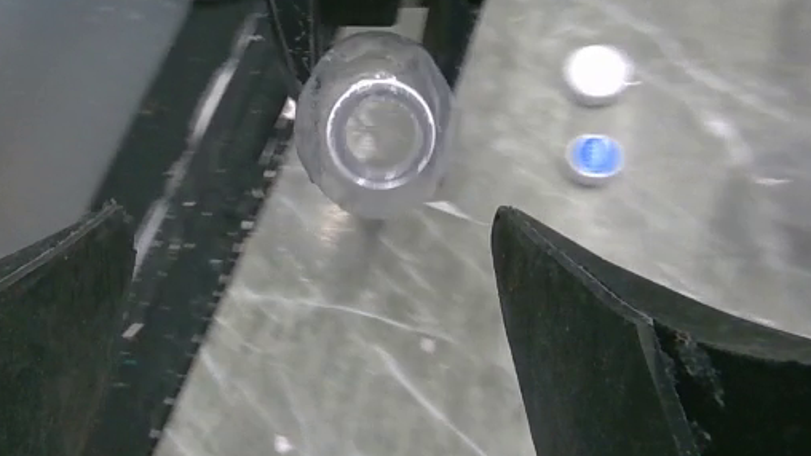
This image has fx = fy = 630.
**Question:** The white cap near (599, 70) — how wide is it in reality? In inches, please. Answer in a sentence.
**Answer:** The white cap near (599, 70) is approximately 1.8in in width.

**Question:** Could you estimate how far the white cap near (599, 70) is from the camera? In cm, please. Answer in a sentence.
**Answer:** The camera sees the white cap near (599, 70) at a depth of 41.6cm.

